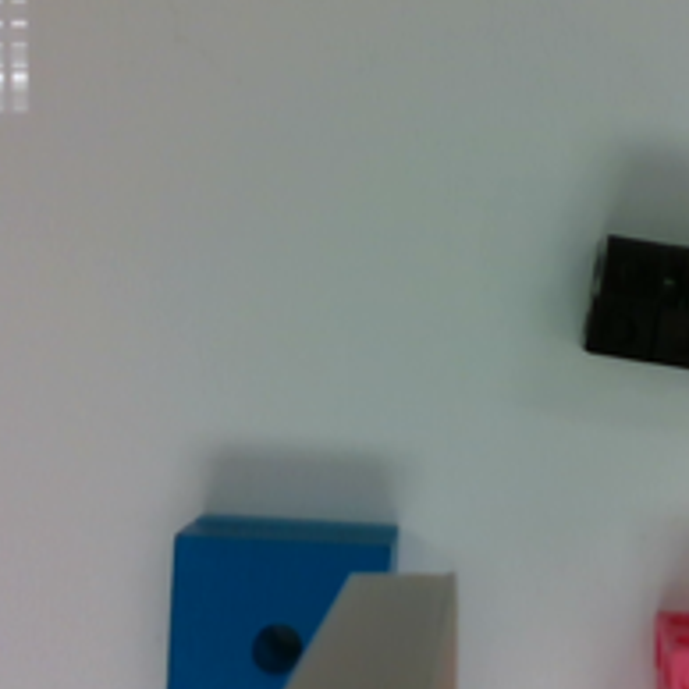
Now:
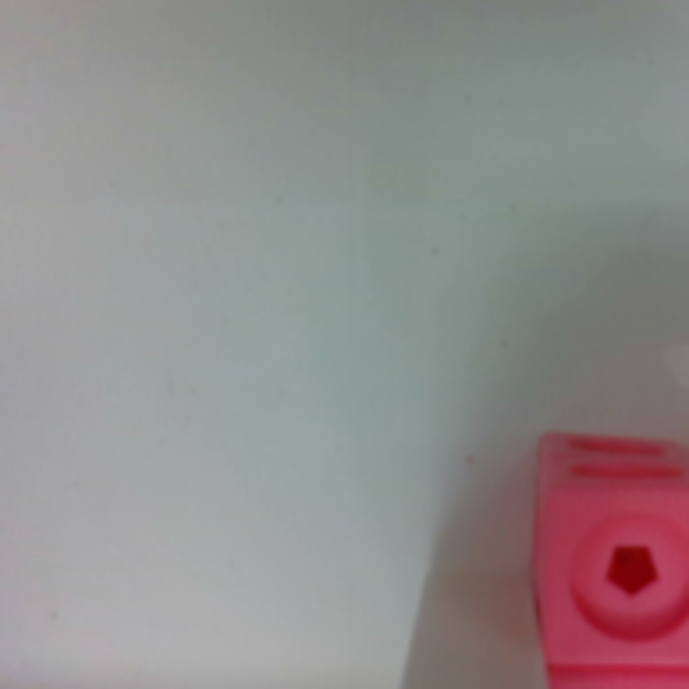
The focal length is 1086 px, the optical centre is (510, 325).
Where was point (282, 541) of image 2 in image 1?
[553, 608]
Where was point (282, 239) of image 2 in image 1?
[550, 488]
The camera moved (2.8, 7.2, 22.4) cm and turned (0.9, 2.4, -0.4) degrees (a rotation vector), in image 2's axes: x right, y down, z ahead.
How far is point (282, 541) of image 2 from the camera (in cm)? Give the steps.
In image 1: (553, 608)
Lens distortion: small
With the camera's turn undone = (553, 608) rotated by (-0.9, -2.4, 0.4) degrees = (506, 626)
Parallax in x = 506 - 282 = 224 px
Pixels from centre = 506 - 510 = -4 px
Depth = (focal length * move right - pixels from centre * move ahead) / parallax = (1086 * 2.8 - (-4) * 22.4) / 224 = (3040.8 - (-89.6)) / 224 = 3130.4 / 224 = 14.0 cm
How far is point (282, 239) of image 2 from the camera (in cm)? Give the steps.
In image 1: (550, 488)
Lens distortion: small
With the camera's turn undone = (550, 488) rotated by (-0.9, -2.4, 0.4) degrees = (503, 505)
Parallax in y = 505 - 239 = 266 px
Pixels from centre = 505 - 325 = 180 px
Depth = (focal length * move down - pixels from centre * move ahead) / parallax = (1086 * 7.2 - 180 * 22.4) / 266 = (7819.2 - 4032) / 266 = 3787.2 / 266 = 14.2 cm
